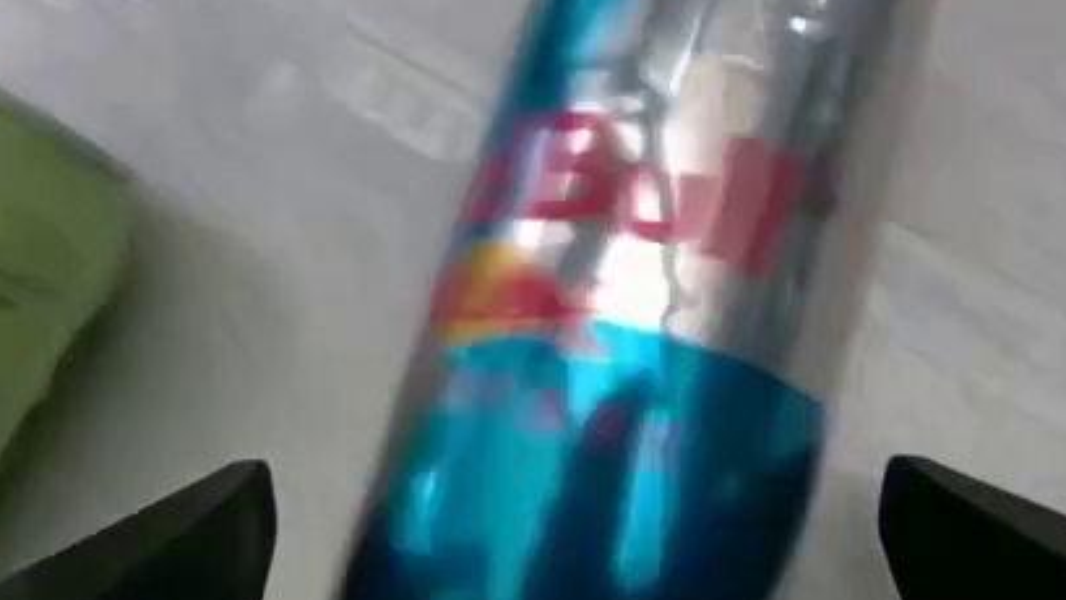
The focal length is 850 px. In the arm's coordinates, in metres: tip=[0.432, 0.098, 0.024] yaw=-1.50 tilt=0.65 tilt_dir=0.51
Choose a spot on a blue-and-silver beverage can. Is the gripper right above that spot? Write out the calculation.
Blue-and-silver beverage can: pixel (592, 491)
Going straight down, the gripper lands at: (593, 499)
Offset right in the image: about 0.005 m
Offset up in the image: about 0.000 m
Image right, in the arm's axes = (cos(yaw), sin(yaw)) = (cos(-1.50), sin(-1.50)) = (0.071, -0.997)
Image up, in the arm's axes = (-sin(yaw), cos(yaw)) = (0.997, 0.071)
Move = offset right * image right + offset up * image up = 0.005 * (0.071, -0.997) + 0.000 * (0.997, 0.071) = (0.000, -0.005) m
New position = tip + move = (0.432, 0.098) + (0.000, -0.005) = (0.432, 0.093) m
Distance to move = sqrt(0.000^2 + (-0.005)^2) = 0.005 m
Lined up (within 0.02 m)? 0.005 < 0.02, so yes
